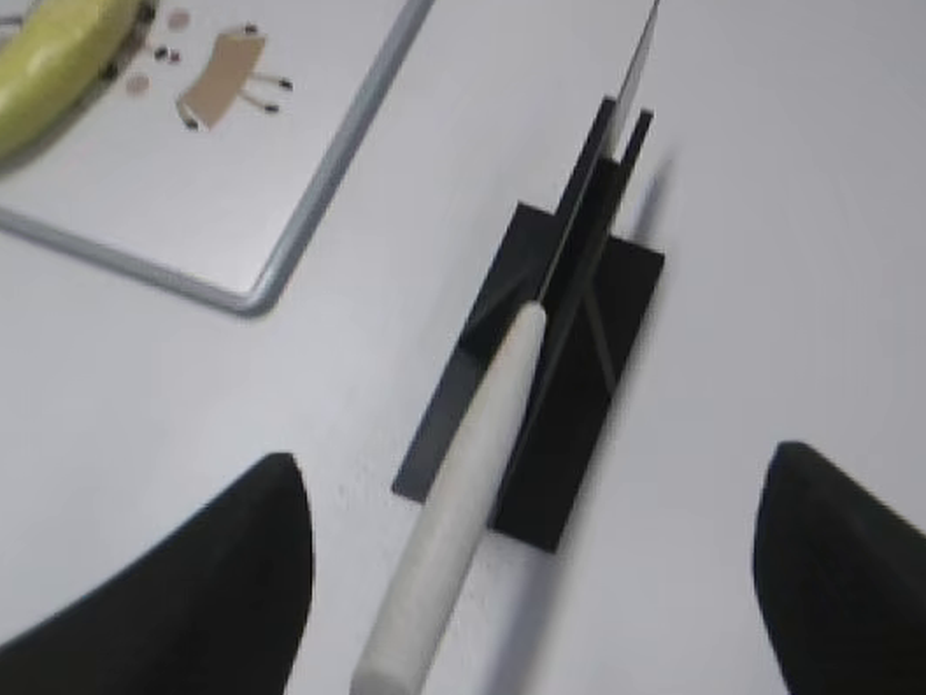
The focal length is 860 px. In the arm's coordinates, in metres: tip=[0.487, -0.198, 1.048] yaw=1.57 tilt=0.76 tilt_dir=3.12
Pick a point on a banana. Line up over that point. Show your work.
Banana: pixel (76, 28)
Going straight down, the gripper lands at: (520, 595)
Offset right in the image ~ -0.209 m
Offset up in the image ~ 0.258 m
Image right, in the arm's axes = (cos(yaw), sin(yaw)) = (cos(1.57), sin(1.57)) = (0.001, 1.000)
Image up, in the arm's axes = (-sin(yaw), cos(yaw)) = (-1.000, 0.001)
Move = offset right * image right + offset up * image up = -0.209 * (0.001, 1.000) + 0.258 * (-1.000, 0.001) = (-0.258, -0.209) m
New position = tip + move = (0.487, -0.198) + (-0.258, -0.209) = (0.229, -0.407) m
Distance to move = sqrt((-0.258)**2 + (-0.209)**2) = 0.332 m
Already lined up (within 0.02 m)? 0.332 >= 0.02, so no
